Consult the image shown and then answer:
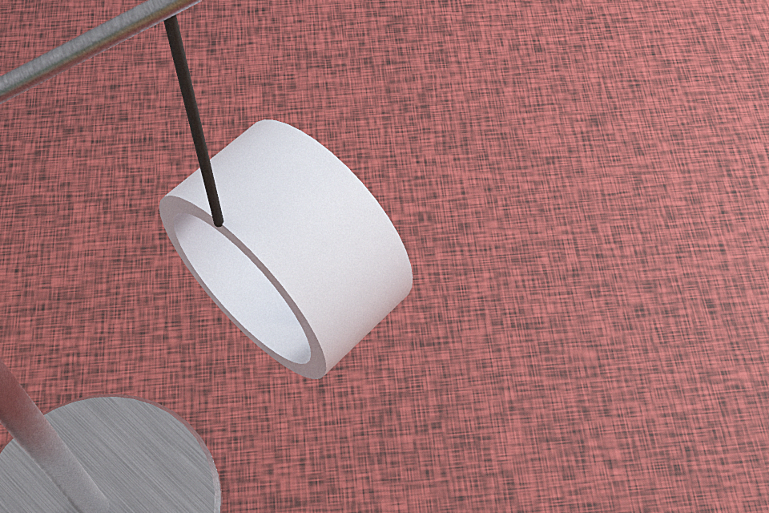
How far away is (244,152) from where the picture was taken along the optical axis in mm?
378

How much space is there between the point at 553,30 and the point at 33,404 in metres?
0.473

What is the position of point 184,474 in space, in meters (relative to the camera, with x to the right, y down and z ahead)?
(-0.110, 0.120, 0.561)

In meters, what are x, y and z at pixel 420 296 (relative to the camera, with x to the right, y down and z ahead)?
(0.023, 0.025, 0.634)

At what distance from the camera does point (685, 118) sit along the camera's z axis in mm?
706

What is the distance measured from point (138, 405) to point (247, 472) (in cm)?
7.2

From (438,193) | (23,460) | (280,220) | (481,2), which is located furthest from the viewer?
(481,2)

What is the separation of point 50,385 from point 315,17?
1.064 ft

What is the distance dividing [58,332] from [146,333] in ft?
0.175

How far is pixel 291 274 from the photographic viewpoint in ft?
1.166

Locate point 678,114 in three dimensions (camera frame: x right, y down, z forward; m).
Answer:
(0.204, -0.098, 0.708)

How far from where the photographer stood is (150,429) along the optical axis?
0.574 m

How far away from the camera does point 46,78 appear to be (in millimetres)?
269

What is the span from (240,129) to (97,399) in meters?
0.213

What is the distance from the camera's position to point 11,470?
561mm

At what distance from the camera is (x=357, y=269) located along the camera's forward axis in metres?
0.369

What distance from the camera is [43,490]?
0.556m

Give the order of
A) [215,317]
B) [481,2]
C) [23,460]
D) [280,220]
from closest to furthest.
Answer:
[280,220] < [23,460] < [215,317] < [481,2]

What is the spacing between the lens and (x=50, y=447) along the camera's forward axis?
0.455 meters

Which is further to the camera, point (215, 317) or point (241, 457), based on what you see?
point (215, 317)

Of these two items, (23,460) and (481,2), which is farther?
(481,2)

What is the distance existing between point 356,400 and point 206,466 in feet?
0.311

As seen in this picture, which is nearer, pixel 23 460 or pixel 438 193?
pixel 23 460
